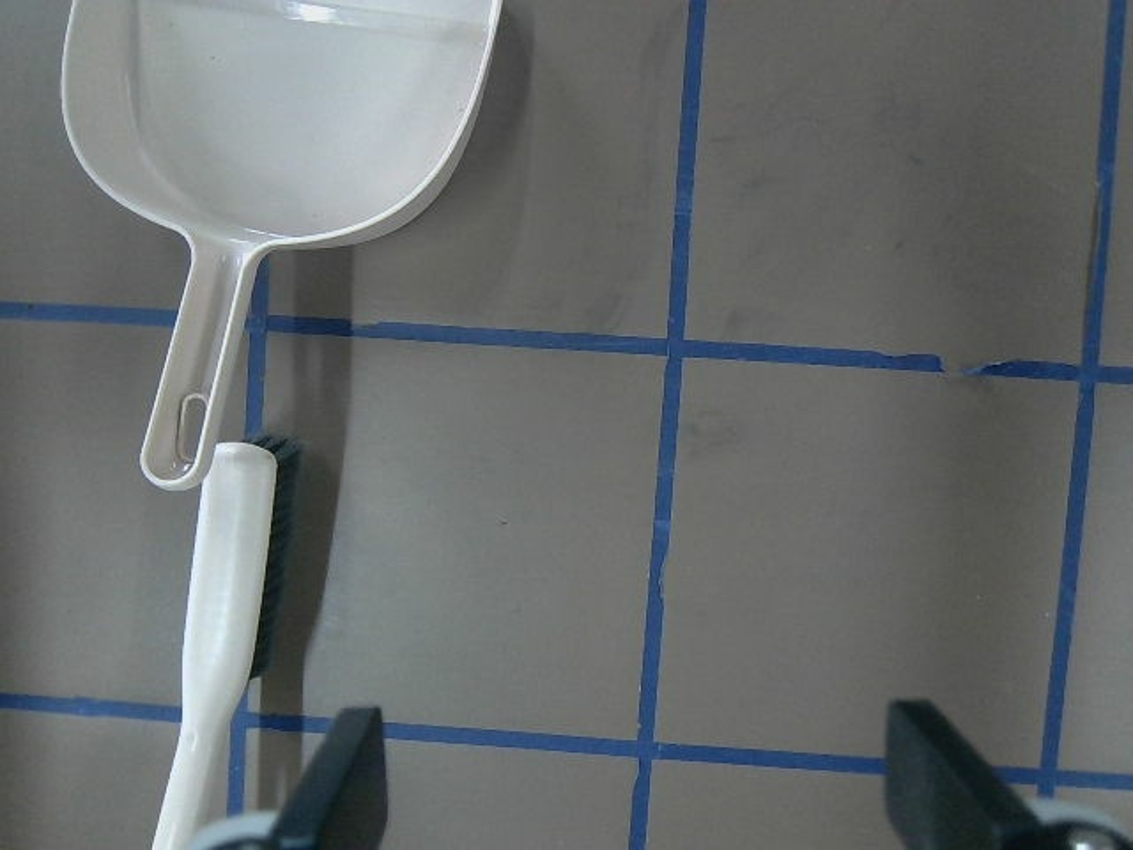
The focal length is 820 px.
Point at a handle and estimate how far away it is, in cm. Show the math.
Pixel: (195, 385)
Edge pixels: (169, 490), (229, 244)
Apparent span = √((229 - 169)² + (490 - 244)²) = 253 px
True span ≈ 13.1 cm
Depth = focal length · true span / apparent span = 820 · 13.1 / 253 = 42.5 cm
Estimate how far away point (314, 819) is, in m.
0.111
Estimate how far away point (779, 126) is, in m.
0.468
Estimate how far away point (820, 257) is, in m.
0.471
